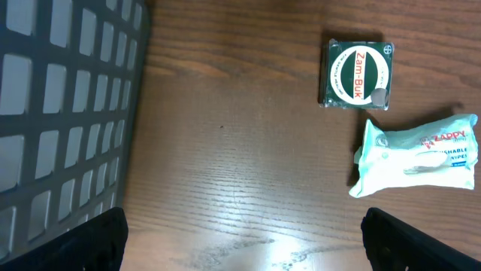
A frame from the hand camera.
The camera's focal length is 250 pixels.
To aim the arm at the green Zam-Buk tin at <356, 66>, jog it 109 mm right and 30 mm up.
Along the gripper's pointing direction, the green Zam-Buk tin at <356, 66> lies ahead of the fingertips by 168 mm.
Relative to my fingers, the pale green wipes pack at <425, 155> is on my right.
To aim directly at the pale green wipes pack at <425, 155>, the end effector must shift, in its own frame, down.
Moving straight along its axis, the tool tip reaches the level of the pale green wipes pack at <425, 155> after 124 mm.
